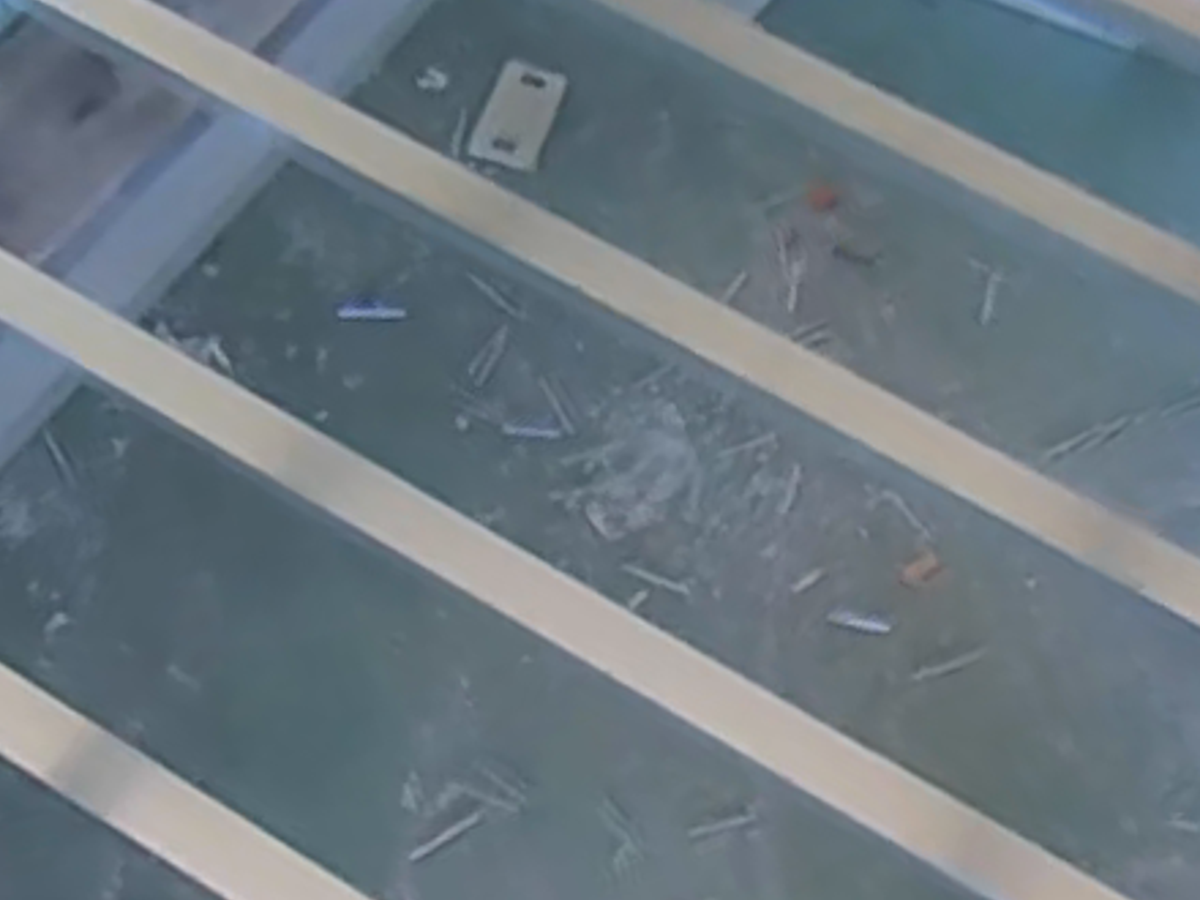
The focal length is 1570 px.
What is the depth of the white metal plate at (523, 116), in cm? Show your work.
Edge pixels: (536, 66), (497, 166)
Physical size ≈ 8.6 cm
Apparent size = √((536 − 497)² + (166 − 66)²) = 107 px
Depth = focal length × physical size ÷ apparent size = 1570 × 8.6 ÷ 107 = 126.2 cm
